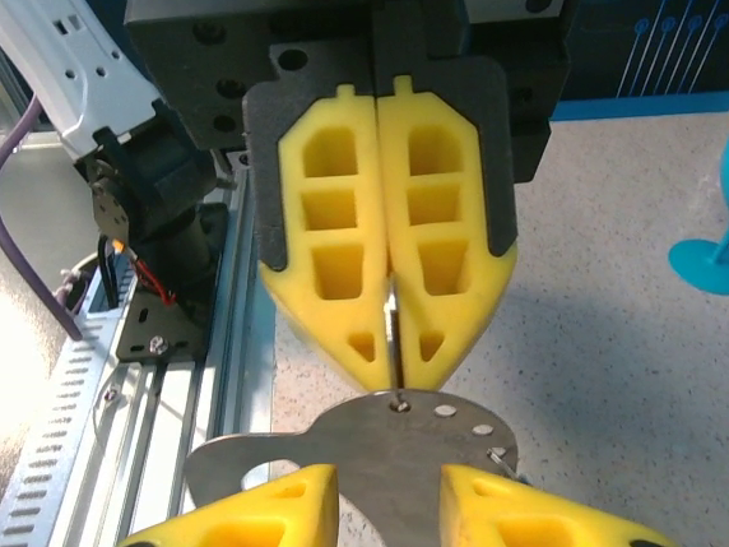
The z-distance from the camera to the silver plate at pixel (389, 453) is 0.103 m.
